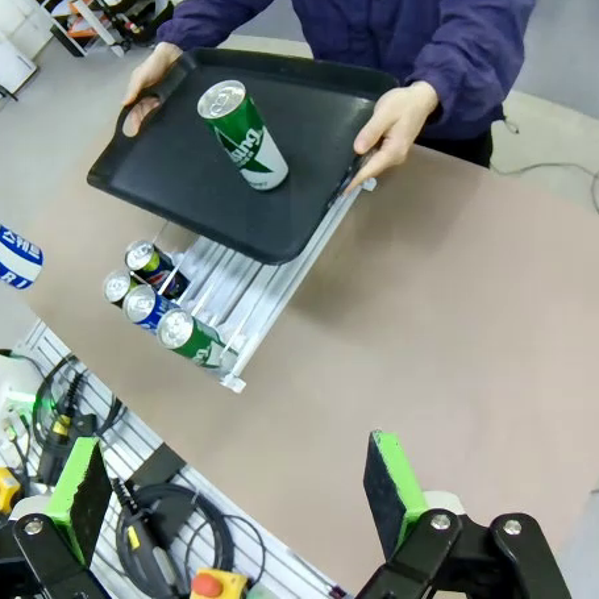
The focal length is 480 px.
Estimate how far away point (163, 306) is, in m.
0.629
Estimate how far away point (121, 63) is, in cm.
294.4
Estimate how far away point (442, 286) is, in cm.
60.1
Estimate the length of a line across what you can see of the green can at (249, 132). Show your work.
Actual size: about 5.0 cm
Edge pixels: (225, 149), (263, 123)
Size in pixels = sqrt((263 - 225)^2 + (149 - 123)^2) = 46 px
